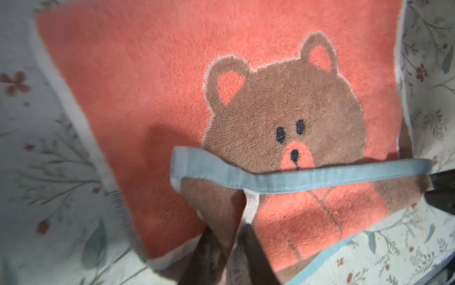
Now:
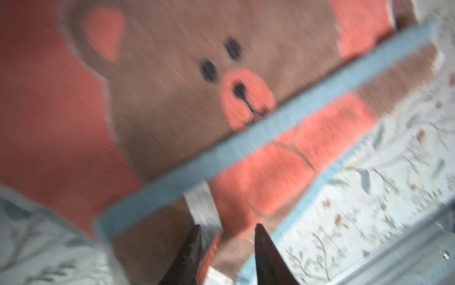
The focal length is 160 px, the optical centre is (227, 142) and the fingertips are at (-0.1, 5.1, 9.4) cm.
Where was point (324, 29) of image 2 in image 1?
[358, 138]
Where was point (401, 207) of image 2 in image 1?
[403, 268]
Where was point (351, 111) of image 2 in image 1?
[369, 197]
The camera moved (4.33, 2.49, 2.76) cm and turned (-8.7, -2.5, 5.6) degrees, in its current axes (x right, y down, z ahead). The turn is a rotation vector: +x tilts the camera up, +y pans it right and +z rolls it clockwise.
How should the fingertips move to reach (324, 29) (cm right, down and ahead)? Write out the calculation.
Same point in image 1: (358, 138)
Lens distortion: small, but non-square pixels can throw off triangulation
Depth ~ 9.1 cm
Right of the camera ~ 5.5 cm
Down from the camera ~ -6.0 cm
From the fingertips = (right, down, depth) - fingertips = (5.5, -6.0, 9.1) - (-0.1, 5.1, 9.4) = (5.6, -11.1, -0.3) cm
If I closed now, would that point be between the fingertips? no
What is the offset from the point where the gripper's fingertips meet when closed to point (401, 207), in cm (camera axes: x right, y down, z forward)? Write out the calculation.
Same point in image 1: (403, 268)
Lens distortion: small, but non-square pixels can throw off triangulation
Depth ~ 18.0 cm
Right of the camera ~ 19.7 cm
Down from the camera ~ 6.9 cm
From the fingertips = (right, down, depth) - fingertips = (19.7, 6.9, 18.0) - (-0.1, 5.1, 9.4) = (19.8, 1.8, 8.6) cm
If I closed now, would that point be between the fingertips? no
